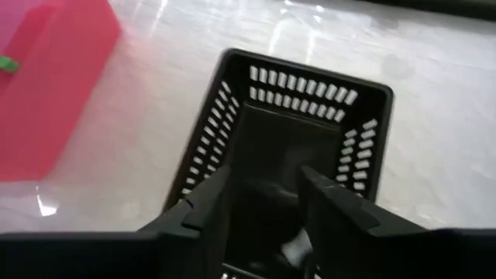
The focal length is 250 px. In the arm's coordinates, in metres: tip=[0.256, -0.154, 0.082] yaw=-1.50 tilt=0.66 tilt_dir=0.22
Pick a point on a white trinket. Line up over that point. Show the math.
White trinket: pixel (294, 249)
Where the gripper would land: (274, 195)
Error right in the image ≈ 0.013 m
Error up in the image ≈ -0.038 m
Image right, in the arm's axes = (cos(yaw), sin(yaw)) = (cos(-1.50), sin(-1.50)) = (0.071, -0.997)
Image up, in the arm's axes = (-sin(yaw), cos(yaw)) = (0.997, 0.071)
Move = error right · image right + error up · image up = 0.013 · (0.071, -0.997) + (-0.038) · (0.997, 0.071) = (-0.037, -0.016) m
New position = tip + move = (0.256, -0.154) + (-0.037, -0.016) = (0.219, -0.170) m
Distance to move = √((-0.037)² + (-0.016)²) = 0.040 m
Lined up already (within 0.02 m)? 0.040 ≥ 0.02, so no
